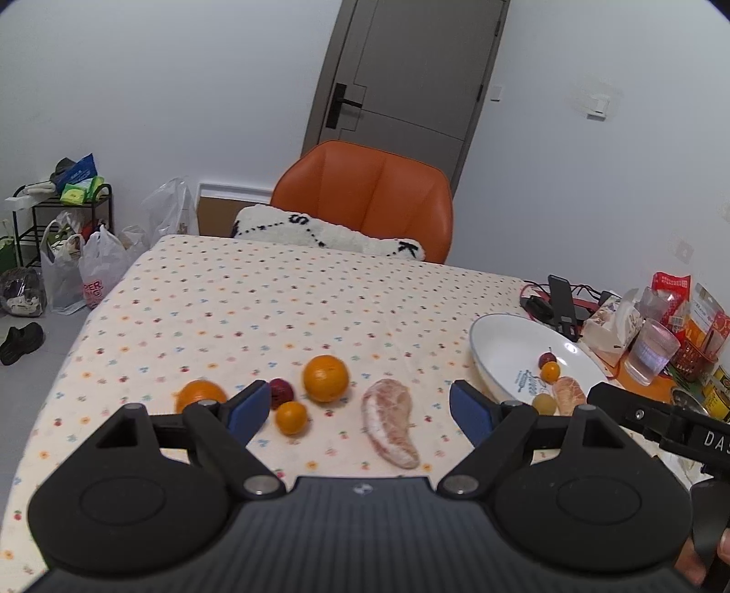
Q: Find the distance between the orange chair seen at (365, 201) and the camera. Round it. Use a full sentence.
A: Seen from the camera, the orange chair seen at (365, 201) lies at a depth of 0.88 m.
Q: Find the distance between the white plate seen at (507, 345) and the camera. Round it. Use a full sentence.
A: Seen from the camera, the white plate seen at (507, 345) lies at a depth of 0.40 m.
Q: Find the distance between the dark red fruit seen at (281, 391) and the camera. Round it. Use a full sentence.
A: Seen from the camera, the dark red fruit seen at (281, 391) lies at a depth of 0.25 m.
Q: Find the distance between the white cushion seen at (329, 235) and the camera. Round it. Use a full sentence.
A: Seen from the camera, the white cushion seen at (329, 235) lies at a depth of 0.80 m.
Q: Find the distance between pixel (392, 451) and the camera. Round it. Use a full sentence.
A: Seen from the camera, pixel (392, 451) lies at a depth of 0.23 m.
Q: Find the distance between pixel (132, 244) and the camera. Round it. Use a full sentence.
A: Seen from the camera, pixel (132, 244) lies at a depth of 1.32 m.
